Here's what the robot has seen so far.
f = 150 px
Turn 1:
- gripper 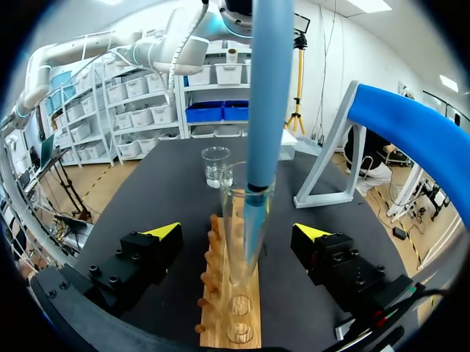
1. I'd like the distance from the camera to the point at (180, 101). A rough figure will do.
62 inches
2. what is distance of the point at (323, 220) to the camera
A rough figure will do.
11 inches
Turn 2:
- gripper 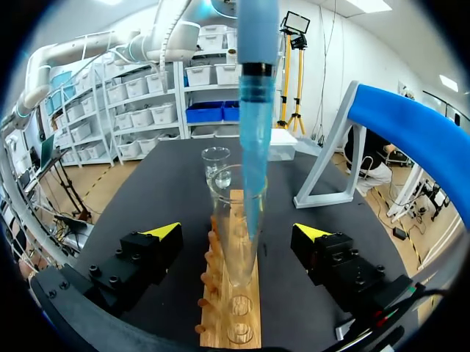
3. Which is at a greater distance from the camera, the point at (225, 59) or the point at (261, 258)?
the point at (225, 59)
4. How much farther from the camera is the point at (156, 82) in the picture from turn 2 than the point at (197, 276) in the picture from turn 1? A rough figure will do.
48 inches
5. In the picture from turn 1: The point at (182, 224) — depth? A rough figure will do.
11 inches
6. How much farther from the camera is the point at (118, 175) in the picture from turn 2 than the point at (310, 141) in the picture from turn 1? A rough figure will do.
46 inches
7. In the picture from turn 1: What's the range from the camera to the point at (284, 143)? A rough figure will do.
18 inches
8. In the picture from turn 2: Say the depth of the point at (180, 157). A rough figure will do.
20 inches
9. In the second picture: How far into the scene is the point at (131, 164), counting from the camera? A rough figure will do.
78 inches
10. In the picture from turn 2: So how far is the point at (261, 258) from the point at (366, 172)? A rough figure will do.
58 inches
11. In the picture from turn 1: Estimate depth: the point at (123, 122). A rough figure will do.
66 inches
